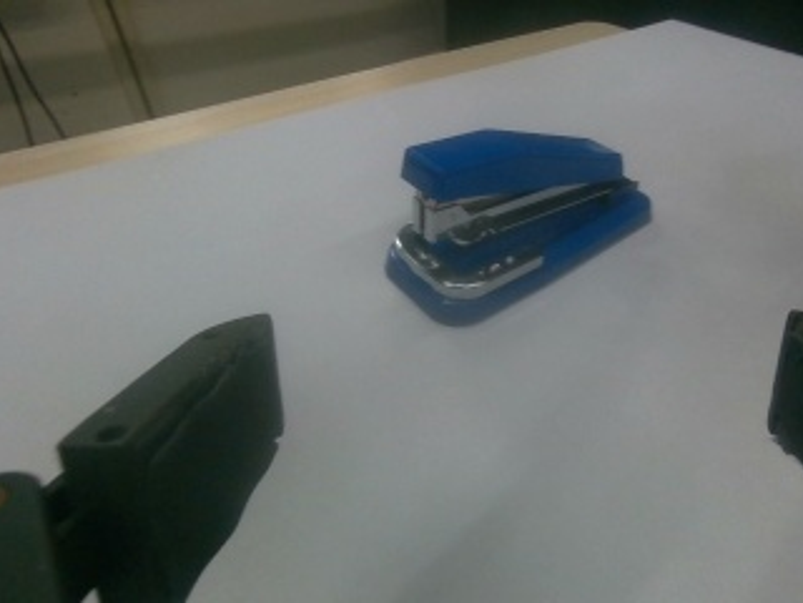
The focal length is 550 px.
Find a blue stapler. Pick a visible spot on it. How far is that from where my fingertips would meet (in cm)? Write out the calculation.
Where the fingertips would meet: at (516, 338), depth ≈ 11.4 cm
Blue stapler: at (525, 199), depth ≈ 23.5 cm
Ahead = object depth - fingertip depth = 23.5 - 11.4 = 12.1 cm
Right of the fingertips ≈ 1.5 cm
Down from the fingertips ≈ -5.2 cm
Distance = sqrt(ahead^2 + right^2 + down^2) = sqrt(12.1^2 + 1.5^2 + (-5.2)^2) = 13.3 cm
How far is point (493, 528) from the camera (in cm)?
15.7
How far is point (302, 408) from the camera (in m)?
0.187
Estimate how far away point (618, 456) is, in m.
0.176
